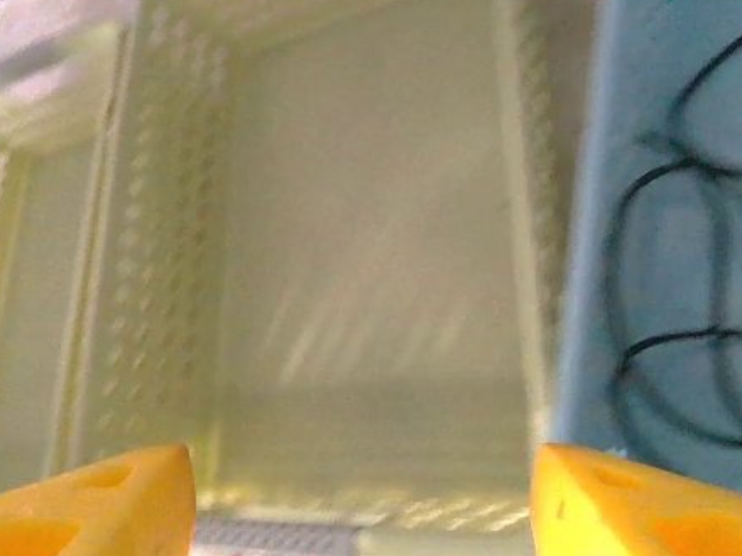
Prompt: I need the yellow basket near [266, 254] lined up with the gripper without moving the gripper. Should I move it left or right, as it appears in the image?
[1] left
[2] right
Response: [2]

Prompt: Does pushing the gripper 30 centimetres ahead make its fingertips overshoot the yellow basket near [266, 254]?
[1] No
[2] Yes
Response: [2]

